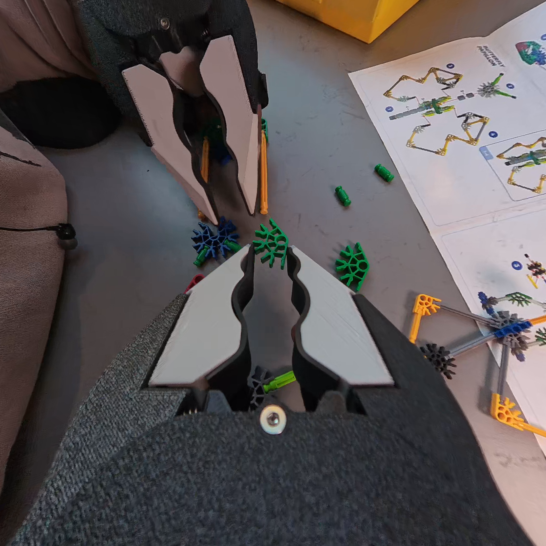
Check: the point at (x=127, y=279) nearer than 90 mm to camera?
no

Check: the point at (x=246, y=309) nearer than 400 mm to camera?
yes

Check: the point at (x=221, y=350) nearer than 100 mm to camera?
yes

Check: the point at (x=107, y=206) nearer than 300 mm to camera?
yes

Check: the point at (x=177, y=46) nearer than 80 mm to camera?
no

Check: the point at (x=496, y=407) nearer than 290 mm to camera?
yes

